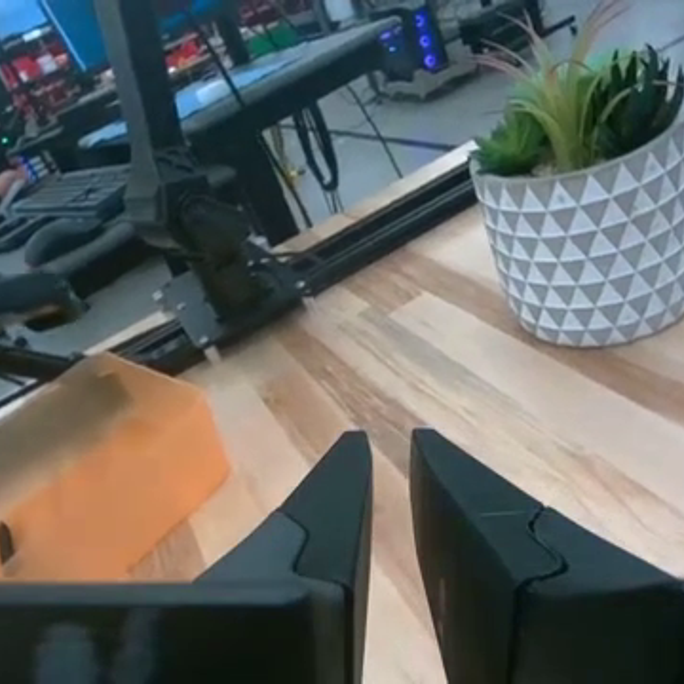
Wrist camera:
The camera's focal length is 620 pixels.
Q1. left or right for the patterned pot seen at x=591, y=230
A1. right

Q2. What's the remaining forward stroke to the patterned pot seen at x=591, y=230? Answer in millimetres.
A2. 266 millimetres

